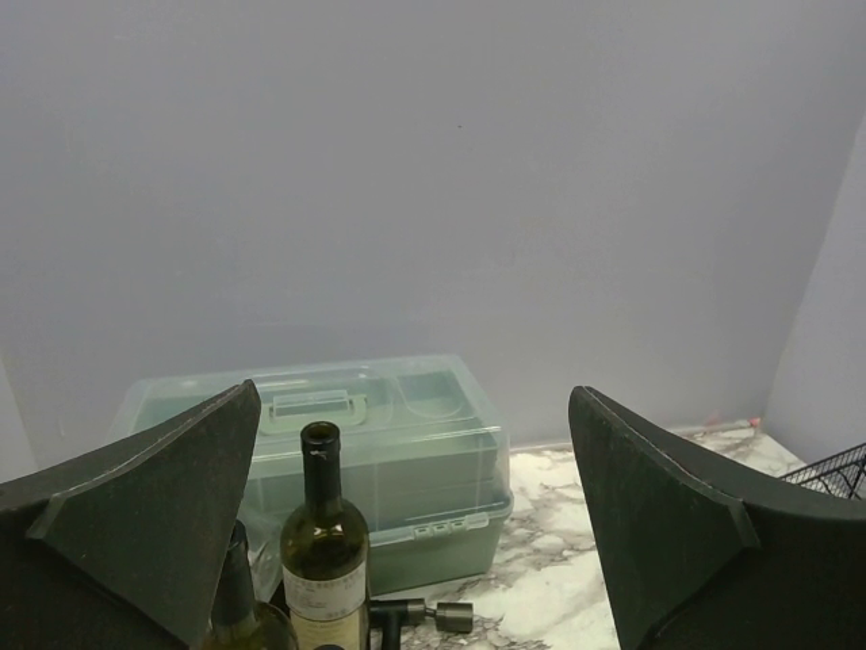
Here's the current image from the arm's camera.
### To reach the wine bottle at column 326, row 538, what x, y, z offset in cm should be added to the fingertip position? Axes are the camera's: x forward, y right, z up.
(26.6, -8.0, -14.3)

